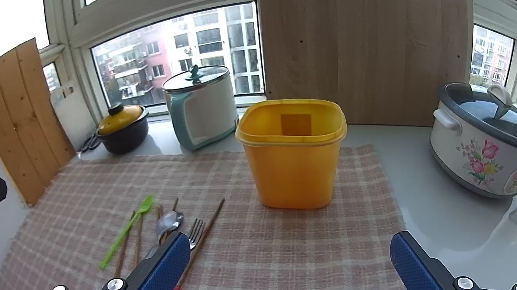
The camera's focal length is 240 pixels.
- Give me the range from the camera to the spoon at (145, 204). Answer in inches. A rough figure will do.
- 15 in.
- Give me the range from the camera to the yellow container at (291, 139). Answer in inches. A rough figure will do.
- 11 in.
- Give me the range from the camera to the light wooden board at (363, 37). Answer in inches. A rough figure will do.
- 18 in.
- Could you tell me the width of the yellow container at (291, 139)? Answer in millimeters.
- 119 mm.
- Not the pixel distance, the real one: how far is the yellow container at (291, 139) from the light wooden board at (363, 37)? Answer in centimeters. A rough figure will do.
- 36 cm.
